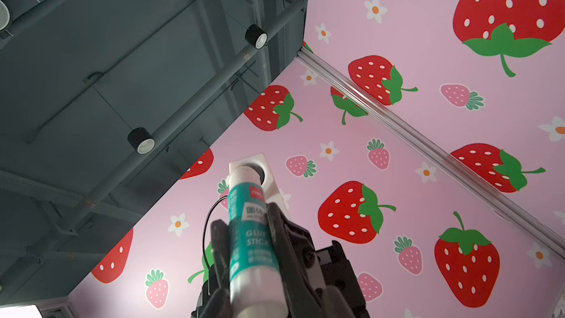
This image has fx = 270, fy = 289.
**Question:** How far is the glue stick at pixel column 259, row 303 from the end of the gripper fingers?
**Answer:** Approximately 7 millimeters

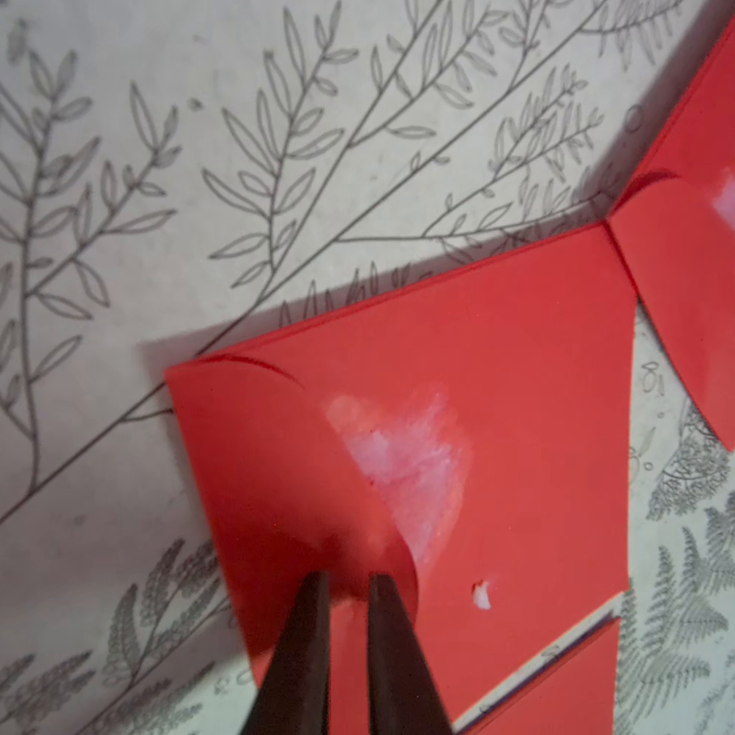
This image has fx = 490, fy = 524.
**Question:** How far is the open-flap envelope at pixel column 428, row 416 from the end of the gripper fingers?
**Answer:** Approximately 34 millimeters

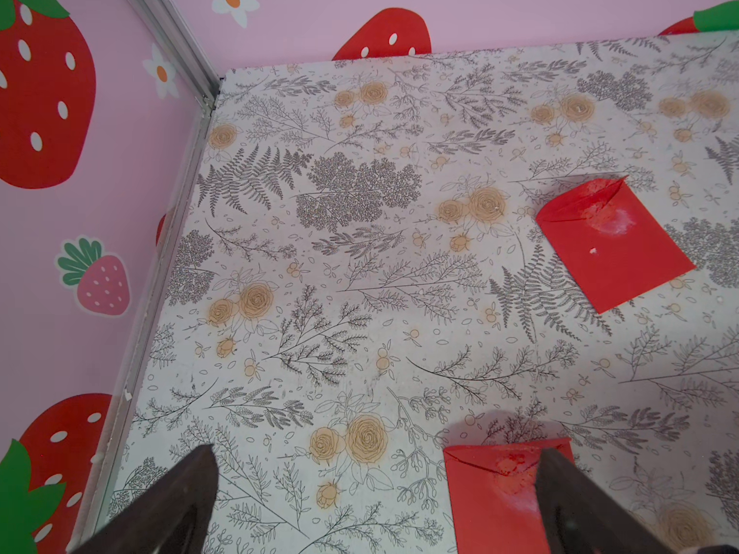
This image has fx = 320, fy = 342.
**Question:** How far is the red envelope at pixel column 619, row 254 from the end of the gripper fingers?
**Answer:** Approximately 326 millimeters

